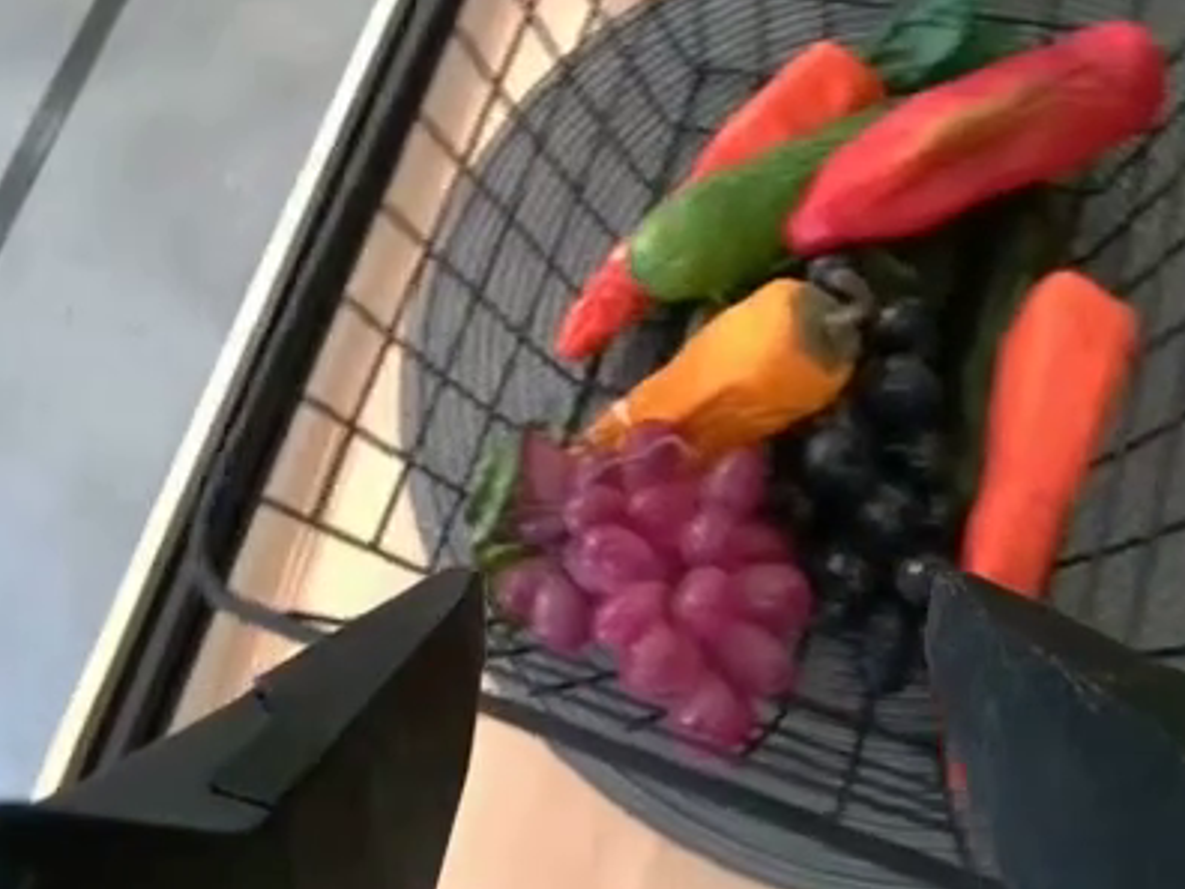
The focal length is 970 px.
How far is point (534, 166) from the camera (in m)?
0.39
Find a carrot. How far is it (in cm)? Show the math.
Location: (1066, 348)
Edges: (990, 410), (1090, 450)
Span in pixels = sqrt((1090 - 990)^2 + (450 - 410)^2) = 108 px
Real span ≈ 2.8 cm
Distance from the camera = focal length * real span / span in pixels = 970 * 2.8 / 108 = 25.1 cm
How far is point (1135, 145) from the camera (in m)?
0.34
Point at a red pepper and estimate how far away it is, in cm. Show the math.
Location: (1006, 127)
Edges: (791, 215), (1166, 65)
Span in pixels = sqrt((1166 - 791)^2 + (215 - 65)^2) = 404 px
Real span ≈ 11.9 cm
Distance from the camera = focal length * real span / span in pixels = 970 * 11.9 / 404 = 28.6 cm
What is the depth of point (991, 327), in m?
0.29
